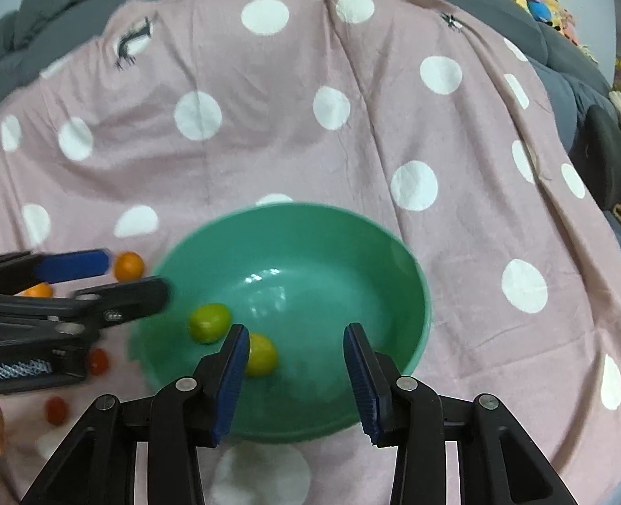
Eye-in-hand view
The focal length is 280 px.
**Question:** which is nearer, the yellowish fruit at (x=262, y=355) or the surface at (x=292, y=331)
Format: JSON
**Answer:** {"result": "yellowish fruit at (x=262, y=355)"}

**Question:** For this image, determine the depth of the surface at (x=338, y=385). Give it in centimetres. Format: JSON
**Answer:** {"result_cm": 20.3}

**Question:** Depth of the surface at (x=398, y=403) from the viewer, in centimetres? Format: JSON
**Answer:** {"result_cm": 7.2}

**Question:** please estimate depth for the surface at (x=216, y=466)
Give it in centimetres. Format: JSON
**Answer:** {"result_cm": 15.0}

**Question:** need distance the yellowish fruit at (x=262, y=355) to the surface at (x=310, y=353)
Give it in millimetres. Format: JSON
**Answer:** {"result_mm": 46}

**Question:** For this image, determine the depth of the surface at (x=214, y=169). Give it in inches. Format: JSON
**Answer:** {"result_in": 14.5}

